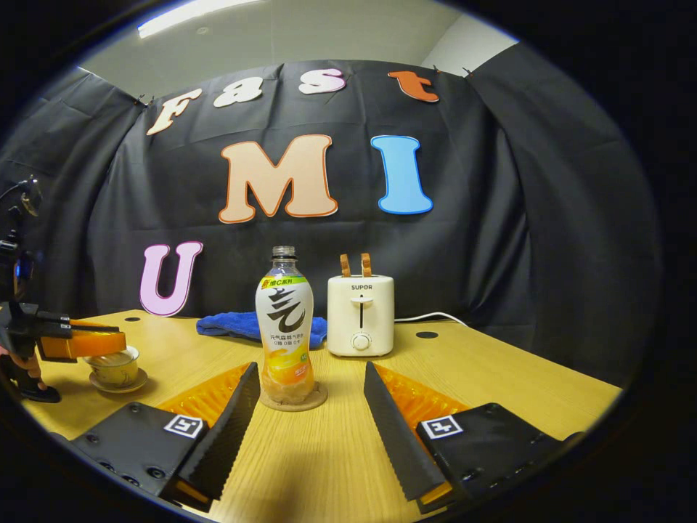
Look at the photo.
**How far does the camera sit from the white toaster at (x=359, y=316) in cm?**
about 41.4 cm

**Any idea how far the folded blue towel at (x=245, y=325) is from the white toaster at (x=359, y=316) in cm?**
about 28.1 cm

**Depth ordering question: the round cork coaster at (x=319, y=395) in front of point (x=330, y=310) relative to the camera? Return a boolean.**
true

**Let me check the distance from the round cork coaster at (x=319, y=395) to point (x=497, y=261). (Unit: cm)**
about 82.8 cm

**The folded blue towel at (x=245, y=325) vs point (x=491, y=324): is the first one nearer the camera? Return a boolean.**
true

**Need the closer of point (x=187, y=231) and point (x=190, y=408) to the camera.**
point (x=190, y=408)

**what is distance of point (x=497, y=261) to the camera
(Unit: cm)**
about 77.6 cm

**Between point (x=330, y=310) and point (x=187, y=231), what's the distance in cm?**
about 68.9 cm

